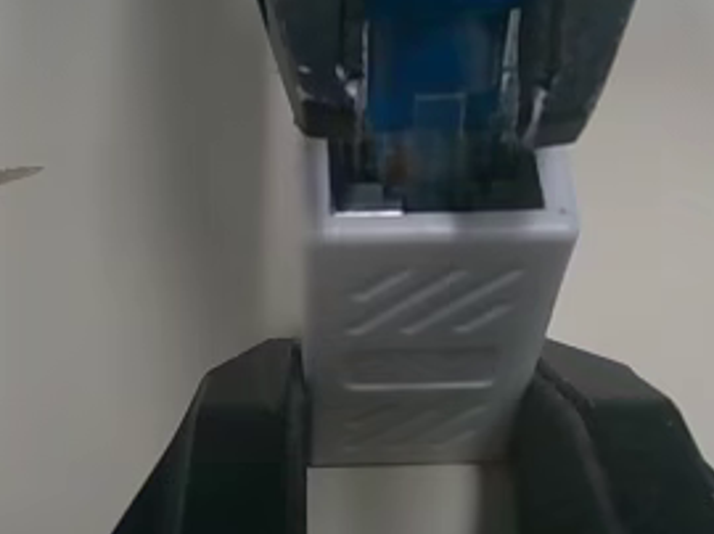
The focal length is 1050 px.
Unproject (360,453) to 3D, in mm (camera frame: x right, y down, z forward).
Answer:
(0, 17, 96)

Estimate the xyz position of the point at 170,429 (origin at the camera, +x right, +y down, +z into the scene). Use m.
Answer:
(-0.018, 0.016, 0.099)

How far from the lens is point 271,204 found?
0.116m

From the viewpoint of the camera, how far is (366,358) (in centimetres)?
8.4

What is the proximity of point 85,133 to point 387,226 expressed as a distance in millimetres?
60

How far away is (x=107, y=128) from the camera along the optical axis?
12.3cm

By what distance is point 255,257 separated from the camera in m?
0.112

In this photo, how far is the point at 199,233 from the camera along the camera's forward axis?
0.113m

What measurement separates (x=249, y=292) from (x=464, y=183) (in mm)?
38

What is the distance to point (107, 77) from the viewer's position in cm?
12.7

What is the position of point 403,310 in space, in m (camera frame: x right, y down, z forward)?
(0.003, 0.003, 0.080)

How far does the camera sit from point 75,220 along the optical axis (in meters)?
0.114

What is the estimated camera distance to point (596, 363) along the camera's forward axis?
0.089 m

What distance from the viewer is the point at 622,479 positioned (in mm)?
71

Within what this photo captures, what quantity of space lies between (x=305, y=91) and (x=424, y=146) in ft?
0.035

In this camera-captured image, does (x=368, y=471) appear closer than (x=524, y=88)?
No

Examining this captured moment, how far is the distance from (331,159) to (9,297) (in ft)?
0.158
